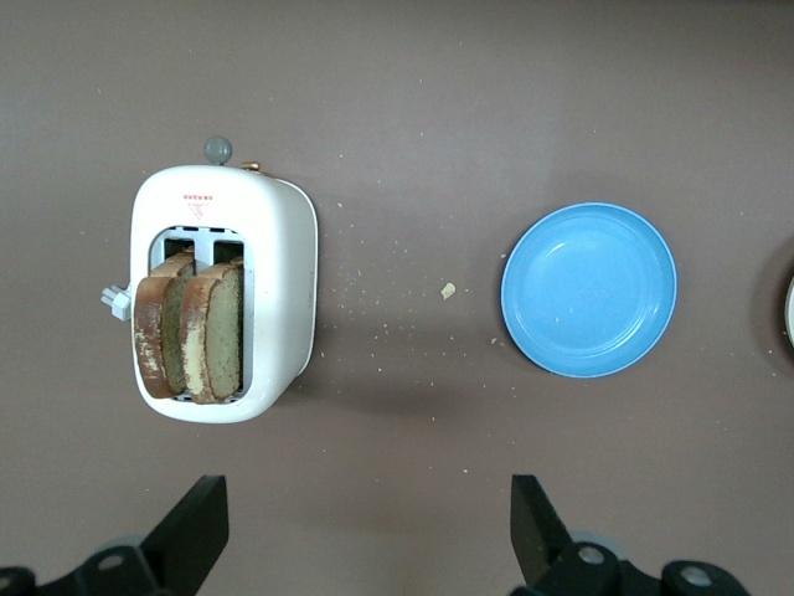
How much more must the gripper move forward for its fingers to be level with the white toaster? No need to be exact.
Around 25 centimeters

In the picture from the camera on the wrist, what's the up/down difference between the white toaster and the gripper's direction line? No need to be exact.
5 centimeters up

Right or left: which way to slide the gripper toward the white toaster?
Left

